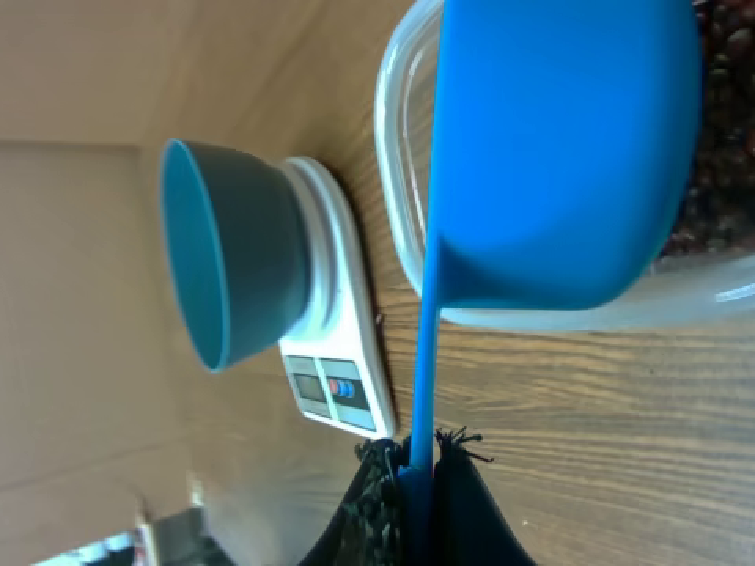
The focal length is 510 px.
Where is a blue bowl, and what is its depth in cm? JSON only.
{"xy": [236, 241], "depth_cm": 30.5}
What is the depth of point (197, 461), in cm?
101.5
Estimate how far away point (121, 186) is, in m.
1.105
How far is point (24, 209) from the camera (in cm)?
98.5
